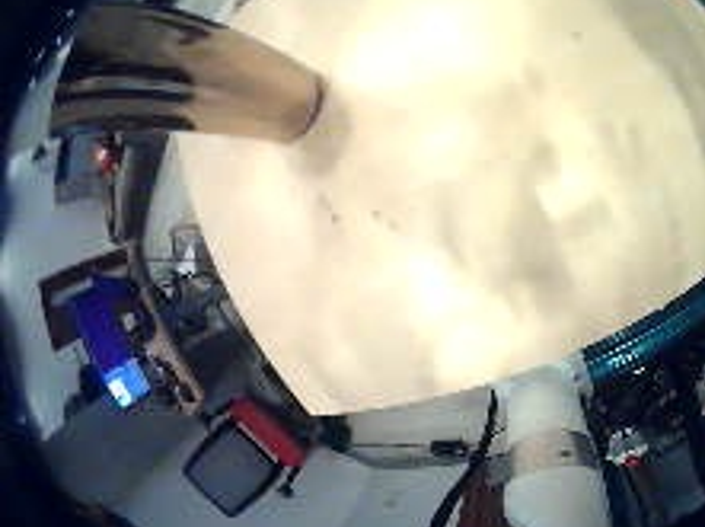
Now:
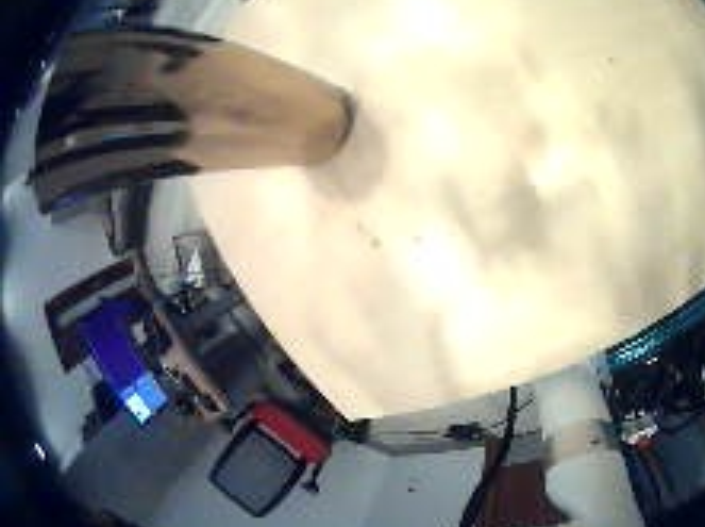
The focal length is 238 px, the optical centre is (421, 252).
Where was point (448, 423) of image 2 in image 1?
[430, 438]
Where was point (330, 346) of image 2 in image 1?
[292, 330]
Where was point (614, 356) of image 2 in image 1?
[596, 362]
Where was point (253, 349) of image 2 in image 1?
[240, 348]
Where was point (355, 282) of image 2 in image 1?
[317, 260]
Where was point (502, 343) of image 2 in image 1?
[463, 334]
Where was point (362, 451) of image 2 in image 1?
[342, 461]
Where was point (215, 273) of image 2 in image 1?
[206, 265]
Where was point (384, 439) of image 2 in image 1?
[365, 450]
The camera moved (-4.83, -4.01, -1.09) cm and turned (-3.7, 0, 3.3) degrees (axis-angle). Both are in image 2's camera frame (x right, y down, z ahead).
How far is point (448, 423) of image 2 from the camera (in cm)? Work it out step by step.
In image 1: (430, 438)
Lens distortion: too large to triangulate
Estimated depth ≈ 128.6 cm
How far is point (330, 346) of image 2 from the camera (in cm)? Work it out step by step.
In image 1: (292, 330)
Lens distortion: too large to triangulate
Estimated depth ≈ 35.3 cm
